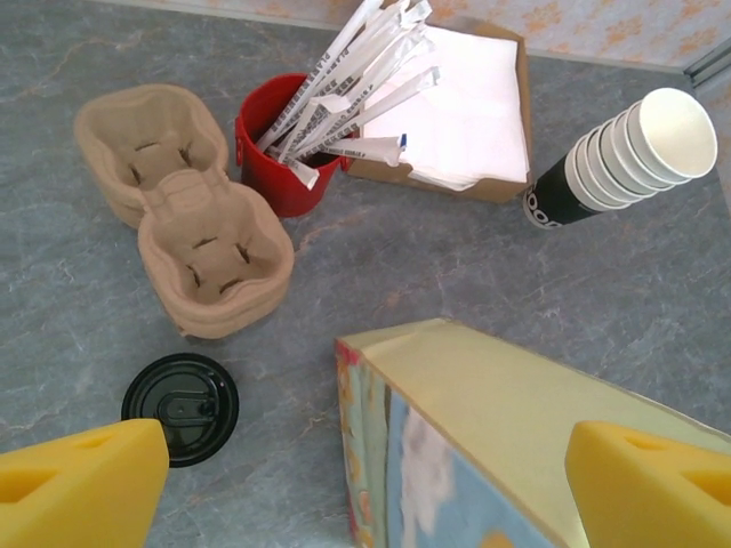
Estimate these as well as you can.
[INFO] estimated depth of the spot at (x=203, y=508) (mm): 400
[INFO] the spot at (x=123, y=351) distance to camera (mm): 412
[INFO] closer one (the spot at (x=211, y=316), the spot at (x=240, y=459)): spot at (x=211, y=316)
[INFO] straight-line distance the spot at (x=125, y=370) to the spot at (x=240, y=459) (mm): 134
